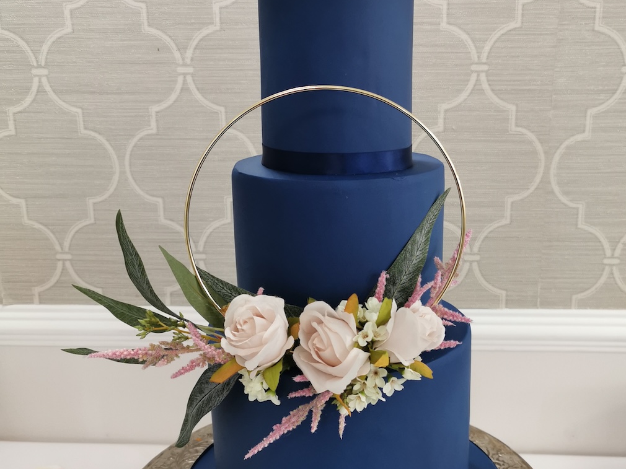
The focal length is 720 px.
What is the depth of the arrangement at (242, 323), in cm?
48.2
